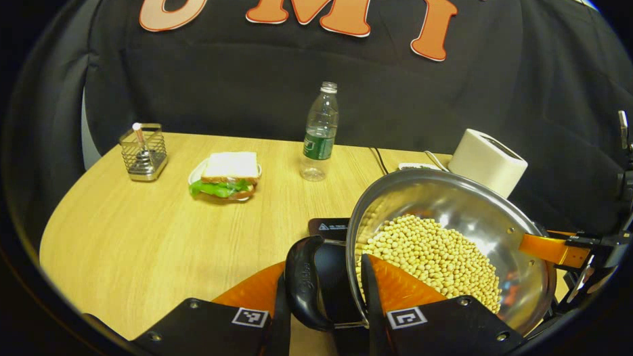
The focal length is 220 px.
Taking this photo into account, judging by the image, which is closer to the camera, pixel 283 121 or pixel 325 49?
pixel 325 49

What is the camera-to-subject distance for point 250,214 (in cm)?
35.5

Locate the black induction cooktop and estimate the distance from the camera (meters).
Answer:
(326, 225), 0.279 meters

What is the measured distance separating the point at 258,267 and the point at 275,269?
0.547ft

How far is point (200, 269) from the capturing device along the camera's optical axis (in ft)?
0.80

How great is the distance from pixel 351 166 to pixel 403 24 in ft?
1.62

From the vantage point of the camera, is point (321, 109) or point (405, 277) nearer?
point (405, 277)

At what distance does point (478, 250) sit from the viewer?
0.750 ft

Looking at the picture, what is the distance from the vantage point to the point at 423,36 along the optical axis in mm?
450

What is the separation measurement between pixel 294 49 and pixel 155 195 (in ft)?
1.76

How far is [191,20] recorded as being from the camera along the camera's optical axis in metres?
0.38

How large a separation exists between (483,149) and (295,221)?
1.527ft

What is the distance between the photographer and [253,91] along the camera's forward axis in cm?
57.6

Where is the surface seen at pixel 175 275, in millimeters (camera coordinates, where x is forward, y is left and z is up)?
(221, 192, -158)

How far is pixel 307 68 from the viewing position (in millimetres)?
541

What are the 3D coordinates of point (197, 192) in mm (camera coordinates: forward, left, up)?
(356, 219, -36)

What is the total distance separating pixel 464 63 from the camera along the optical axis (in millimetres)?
483

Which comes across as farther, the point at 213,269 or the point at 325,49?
the point at 325,49
